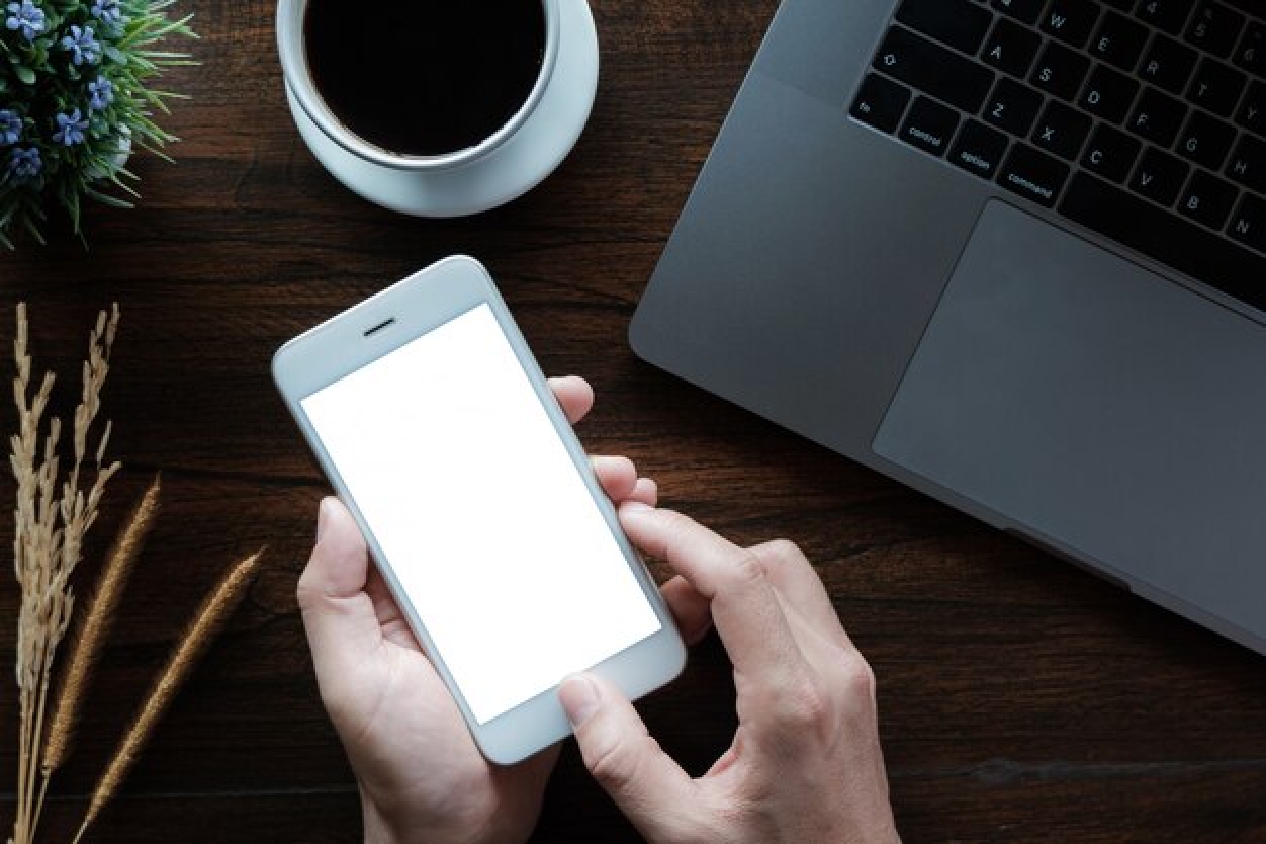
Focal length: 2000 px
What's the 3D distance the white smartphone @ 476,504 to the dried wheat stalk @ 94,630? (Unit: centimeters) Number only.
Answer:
13.6
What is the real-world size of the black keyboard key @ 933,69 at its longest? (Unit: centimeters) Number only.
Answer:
3.7
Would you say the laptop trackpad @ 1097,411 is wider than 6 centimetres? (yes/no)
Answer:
Yes.
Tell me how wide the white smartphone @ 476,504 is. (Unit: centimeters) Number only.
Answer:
7.6
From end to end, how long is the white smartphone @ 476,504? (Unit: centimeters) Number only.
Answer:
15.3
